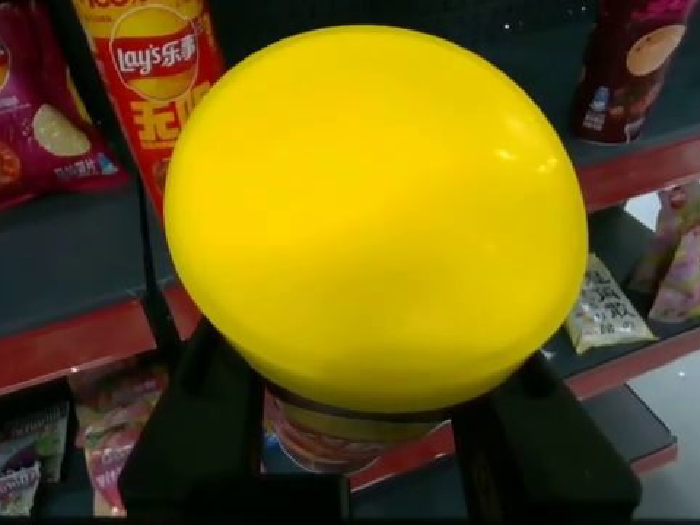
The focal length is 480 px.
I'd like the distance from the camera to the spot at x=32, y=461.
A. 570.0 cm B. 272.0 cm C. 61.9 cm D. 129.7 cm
C
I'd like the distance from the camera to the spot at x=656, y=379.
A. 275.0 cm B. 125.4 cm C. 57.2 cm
B
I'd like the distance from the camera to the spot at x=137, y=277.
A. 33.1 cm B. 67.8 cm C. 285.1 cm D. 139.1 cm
A
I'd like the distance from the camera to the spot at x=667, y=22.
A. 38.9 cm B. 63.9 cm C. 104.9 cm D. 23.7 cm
A
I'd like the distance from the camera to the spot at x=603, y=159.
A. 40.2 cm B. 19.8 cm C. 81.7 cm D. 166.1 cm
A
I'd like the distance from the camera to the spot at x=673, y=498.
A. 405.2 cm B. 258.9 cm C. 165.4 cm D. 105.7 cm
D
